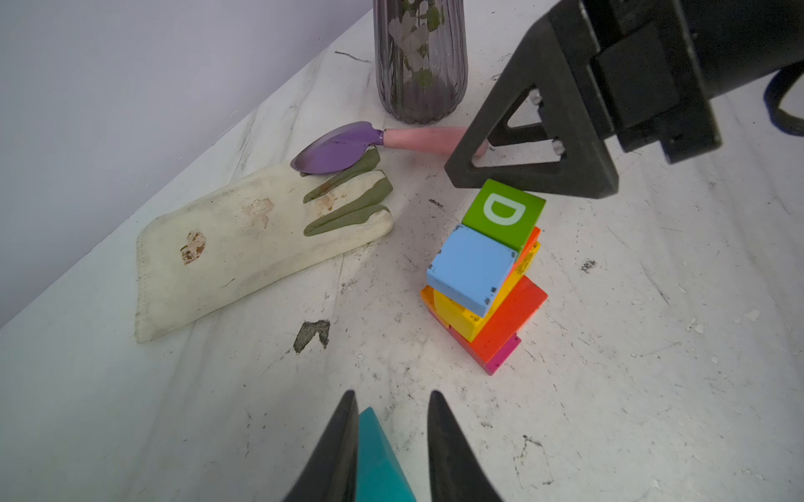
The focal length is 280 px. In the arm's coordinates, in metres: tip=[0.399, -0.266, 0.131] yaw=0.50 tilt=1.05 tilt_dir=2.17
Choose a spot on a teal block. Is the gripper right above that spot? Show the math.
Teal block: pixel (378, 464)
Where the gripper would land: (423, 426)
Error right in the picture ≈ -0.023 m
Error up in the picture ≈ -0.017 m
Picture right, in the arm's axes = (cos(yaw), sin(yaw)) = (cos(0.50), sin(0.50)) = (0.878, 0.479)
Picture up, in the arm's axes = (-sin(yaw), cos(yaw)) = (-0.479, 0.878)
Move = error right * picture right + error up * picture up = -0.023 * (0.878, 0.479) + (-0.017) * (-0.479, 0.878) = (-0.012, -0.026) m
Goal = tip + move = (0.399, -0.266) + (-0.012, -0.026) = (0.387, -0.292) m
Distance to move = sqrt((-0.012)^2 + (-0.026)^2) = 0.029 m
Lined up (within 0.02 m)? 0.029 >= 0.02, so no
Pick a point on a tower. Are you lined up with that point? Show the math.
Tower: pixel (472, 267)
Where the gripper would land: (423, 426)
Error right in the picture ≈ 0.035 m
Error up in the picture ≈ 0.053 m
Picture right, in the arm's axes = (cos(yaw), sin(yaw)) = (cos(0.50), sin(0.50)) = (0.878, 0.479)
Picture up, in the arm's axes = (-sin(yaw), cos(yaw)) = (-0.479, 0.878)
Move = error right * picture right + error up * picture up = 0.035 * (0.878, 0.479) + 0.053 * (-0.479, 0.878) = (0.005, 0.063) m
Goal = tip + move = (0.399, -0.266) + (0.005, 0.063) = (0.404, -0.203) m
Distance to move = sqrt(0.005^2 + 0.063^2) = 0.063 m
Lined up (within 0.02 m)? 0.063 >= 0.02, so no
